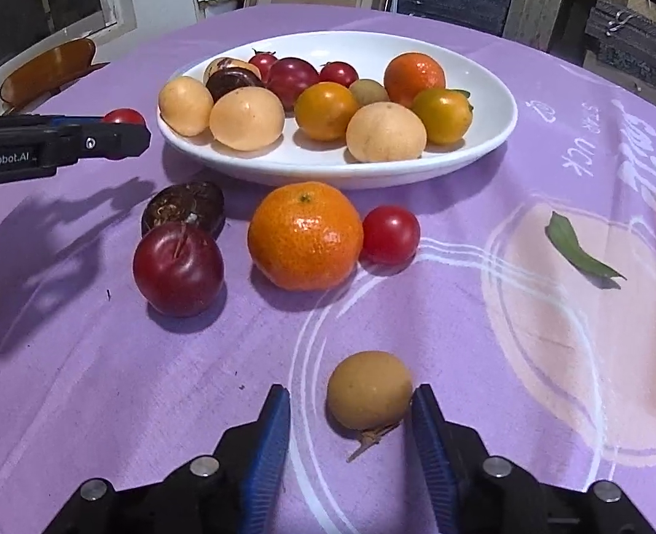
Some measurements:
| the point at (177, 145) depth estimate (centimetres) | 19 |
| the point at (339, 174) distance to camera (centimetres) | 17 |
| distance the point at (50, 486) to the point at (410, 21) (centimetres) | 69 |
